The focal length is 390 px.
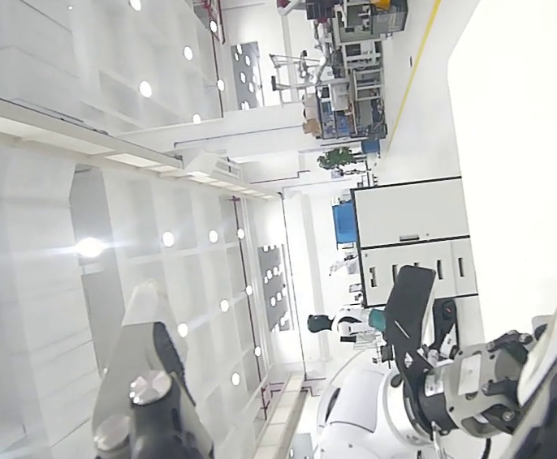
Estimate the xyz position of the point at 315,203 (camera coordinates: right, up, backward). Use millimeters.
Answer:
(710, 412, -6300)

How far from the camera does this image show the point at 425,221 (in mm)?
2513

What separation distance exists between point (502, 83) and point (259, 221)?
6366 mm

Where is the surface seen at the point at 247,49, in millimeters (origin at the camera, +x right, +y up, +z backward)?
(-394, 2870, -6574)

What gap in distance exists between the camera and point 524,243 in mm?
429

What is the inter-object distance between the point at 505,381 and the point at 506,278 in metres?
0.302

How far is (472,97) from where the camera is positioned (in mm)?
558

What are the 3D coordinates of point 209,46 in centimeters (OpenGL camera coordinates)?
(-101.9, 295.1, -676.1)

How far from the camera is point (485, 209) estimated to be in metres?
0.560

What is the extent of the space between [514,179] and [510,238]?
0.081 m

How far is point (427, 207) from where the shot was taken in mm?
2521

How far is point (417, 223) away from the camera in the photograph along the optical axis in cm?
252.1

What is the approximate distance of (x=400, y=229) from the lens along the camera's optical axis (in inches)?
99.97

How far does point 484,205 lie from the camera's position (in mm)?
566

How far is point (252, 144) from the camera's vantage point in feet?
19.997

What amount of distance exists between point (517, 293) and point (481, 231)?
148 millimetres
